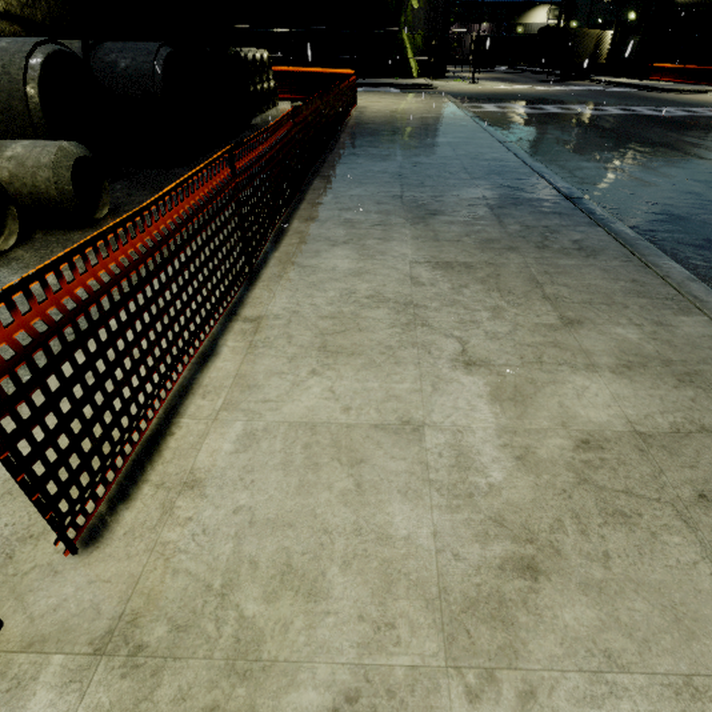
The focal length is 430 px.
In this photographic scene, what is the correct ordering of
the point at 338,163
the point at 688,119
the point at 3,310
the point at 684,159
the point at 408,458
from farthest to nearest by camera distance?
the point at 688,119 > the point at 684,159 > the point at 338,163 > the point at 3,310 > the point at 408,458

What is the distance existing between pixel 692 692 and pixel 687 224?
7015mm

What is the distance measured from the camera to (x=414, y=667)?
1478 mm

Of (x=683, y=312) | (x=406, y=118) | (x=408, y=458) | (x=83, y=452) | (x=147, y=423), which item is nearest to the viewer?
(x=83, y=452)

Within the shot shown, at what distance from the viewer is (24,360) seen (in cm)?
160

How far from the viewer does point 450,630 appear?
5.17ft

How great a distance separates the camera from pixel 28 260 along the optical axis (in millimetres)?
4968

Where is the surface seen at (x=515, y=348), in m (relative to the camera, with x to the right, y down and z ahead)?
(1.20, -0.05, 3.15)

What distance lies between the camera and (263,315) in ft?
11.8

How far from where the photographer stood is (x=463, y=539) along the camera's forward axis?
189 centimetres

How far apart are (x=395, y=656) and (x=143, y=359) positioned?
1900mm

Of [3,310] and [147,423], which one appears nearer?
[147,423]

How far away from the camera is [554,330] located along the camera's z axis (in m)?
3.37

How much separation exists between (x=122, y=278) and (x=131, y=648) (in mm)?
1606

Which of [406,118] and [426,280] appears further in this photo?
[406,118]

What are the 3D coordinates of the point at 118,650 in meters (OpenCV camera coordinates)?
(-0.87, 1.08, 1.56)

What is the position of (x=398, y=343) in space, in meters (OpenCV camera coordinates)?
(0.32, -0.09, 3.23)

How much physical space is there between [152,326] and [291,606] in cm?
166

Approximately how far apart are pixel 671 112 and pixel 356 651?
25.3 metres

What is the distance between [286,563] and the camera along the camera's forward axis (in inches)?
71.6

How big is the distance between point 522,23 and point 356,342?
3780 inches

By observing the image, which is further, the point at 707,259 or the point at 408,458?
the point at 707,259

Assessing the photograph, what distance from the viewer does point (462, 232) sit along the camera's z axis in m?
5.26
